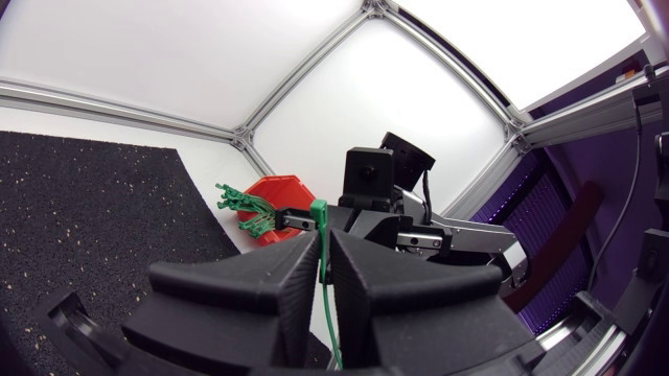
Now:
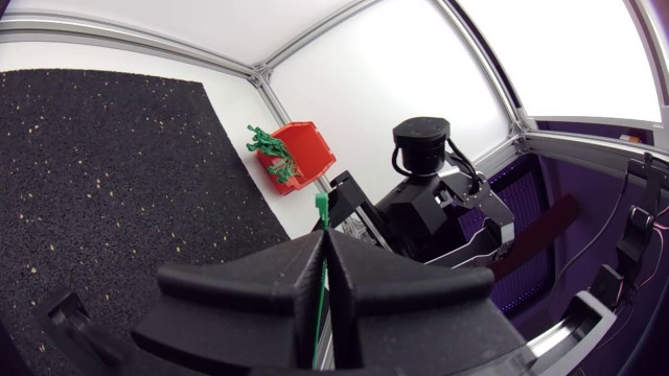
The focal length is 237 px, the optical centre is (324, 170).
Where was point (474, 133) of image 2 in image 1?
[465, 146]
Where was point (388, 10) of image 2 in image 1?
[352, 48]
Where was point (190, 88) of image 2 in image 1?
[163, 154]
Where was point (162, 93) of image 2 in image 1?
[134, 159]
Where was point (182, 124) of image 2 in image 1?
[152, 187]
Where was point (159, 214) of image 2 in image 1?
[121, 265]
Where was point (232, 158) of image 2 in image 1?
[206, 218]
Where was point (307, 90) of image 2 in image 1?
[289, 145]
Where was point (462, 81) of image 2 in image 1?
[442, 98]
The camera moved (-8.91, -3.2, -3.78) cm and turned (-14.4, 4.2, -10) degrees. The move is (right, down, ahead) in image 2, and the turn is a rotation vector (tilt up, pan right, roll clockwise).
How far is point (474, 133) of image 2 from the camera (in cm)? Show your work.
In image 1: (465, 146)
Lens distortion: too large to triangulate
Depth ≈ 72.0 cm
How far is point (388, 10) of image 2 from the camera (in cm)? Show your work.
In image 1: (352, 48)
Lens distortion: too large to triangulate
Depth ≈ 70.0 cm
